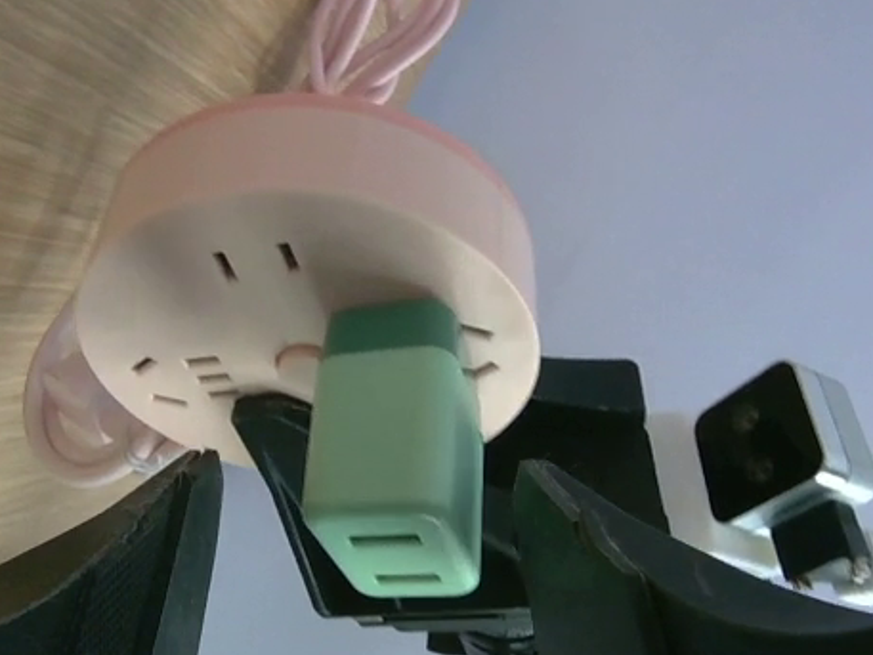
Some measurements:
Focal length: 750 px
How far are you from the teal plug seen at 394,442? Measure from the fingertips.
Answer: ~0.023 metres
